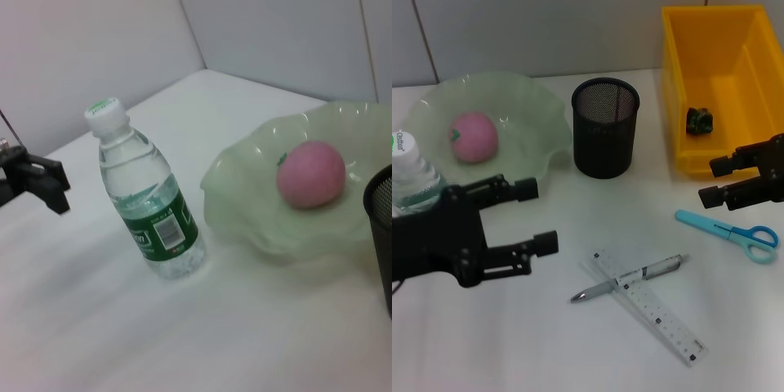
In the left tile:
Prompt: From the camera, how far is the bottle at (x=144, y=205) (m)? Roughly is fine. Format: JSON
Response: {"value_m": 0.42}

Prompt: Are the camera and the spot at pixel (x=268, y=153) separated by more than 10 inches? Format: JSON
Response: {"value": true}

